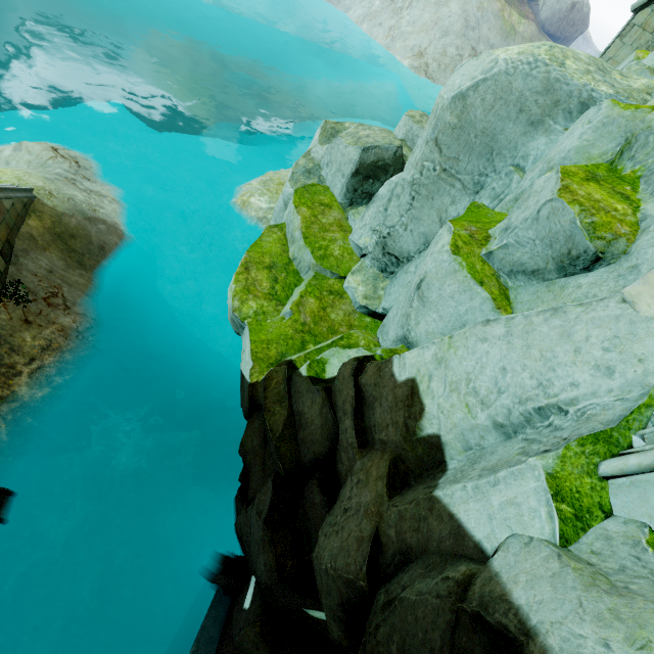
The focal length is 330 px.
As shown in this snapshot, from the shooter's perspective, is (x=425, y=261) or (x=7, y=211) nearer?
(x=425, y=261)

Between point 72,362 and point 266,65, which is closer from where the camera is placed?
point 72,362

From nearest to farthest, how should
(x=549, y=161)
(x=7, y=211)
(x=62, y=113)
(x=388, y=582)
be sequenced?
(x=388, y=582), (x=549, y=161), (x=7, y=211), (x=62, y=113)

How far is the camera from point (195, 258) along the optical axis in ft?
38.4

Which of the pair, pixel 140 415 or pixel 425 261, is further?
pixel 140 415

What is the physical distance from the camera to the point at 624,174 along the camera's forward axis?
408 centimetres

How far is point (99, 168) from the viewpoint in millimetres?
11875

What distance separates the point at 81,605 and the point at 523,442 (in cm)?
858

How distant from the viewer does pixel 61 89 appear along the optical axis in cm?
2345

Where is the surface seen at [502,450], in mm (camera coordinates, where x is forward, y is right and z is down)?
(2480, 1329, 934)

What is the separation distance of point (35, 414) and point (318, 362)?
22.2 ft

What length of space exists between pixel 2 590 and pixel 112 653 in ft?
7.65

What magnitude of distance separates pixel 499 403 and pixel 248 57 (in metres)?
38.1

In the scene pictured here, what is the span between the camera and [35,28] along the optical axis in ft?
86.7

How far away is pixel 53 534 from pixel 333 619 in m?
6.49

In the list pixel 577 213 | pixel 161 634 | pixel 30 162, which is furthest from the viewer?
pixel 30 162

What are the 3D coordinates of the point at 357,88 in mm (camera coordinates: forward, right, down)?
(30797, 2839, -22472)

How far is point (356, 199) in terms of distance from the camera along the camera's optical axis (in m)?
9.68

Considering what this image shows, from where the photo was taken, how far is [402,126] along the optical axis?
11344 mm

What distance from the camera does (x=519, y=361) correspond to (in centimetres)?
252

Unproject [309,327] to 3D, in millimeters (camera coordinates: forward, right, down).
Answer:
(7383, -404, 12)

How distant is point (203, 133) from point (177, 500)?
2203 cm

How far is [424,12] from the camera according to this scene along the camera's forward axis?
31.4 metres
